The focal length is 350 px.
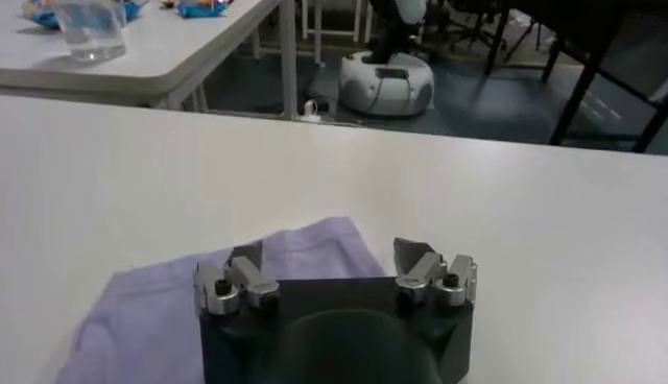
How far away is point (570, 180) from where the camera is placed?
0.30 metres

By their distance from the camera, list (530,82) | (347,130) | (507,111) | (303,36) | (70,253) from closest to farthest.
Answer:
1. (70,253)
2. (347,130)
3. (507,111)
4. (530,82)
5. (303,36)

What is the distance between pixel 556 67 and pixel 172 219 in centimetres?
358.3

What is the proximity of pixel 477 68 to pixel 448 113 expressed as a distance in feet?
3.17

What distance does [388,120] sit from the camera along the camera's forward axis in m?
2.06

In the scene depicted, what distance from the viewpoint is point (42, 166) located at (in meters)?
0.28

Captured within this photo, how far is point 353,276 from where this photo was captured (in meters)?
0.21

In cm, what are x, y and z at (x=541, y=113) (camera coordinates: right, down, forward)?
(135.6, -55.1, 229.0)

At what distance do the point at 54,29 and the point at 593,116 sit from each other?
107.12 inches

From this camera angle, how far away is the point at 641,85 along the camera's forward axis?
72.32 inches

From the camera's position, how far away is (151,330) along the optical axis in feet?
0.59

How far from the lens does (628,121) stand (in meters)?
2.18

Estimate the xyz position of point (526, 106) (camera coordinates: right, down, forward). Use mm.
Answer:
(1291, -608, 2351)

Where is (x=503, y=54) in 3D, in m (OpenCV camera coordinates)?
(1.501, -1.277, 3.111)

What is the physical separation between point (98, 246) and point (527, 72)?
3.34 meters

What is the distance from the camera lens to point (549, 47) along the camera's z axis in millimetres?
3257

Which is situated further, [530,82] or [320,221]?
[530,82]

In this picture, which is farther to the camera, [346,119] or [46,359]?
[346,119]

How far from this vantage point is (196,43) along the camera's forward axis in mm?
549

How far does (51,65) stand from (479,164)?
1.773ft

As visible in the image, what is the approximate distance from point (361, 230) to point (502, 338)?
0.11 metres

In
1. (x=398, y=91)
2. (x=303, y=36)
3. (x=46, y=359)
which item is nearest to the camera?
(x=46, y=359)
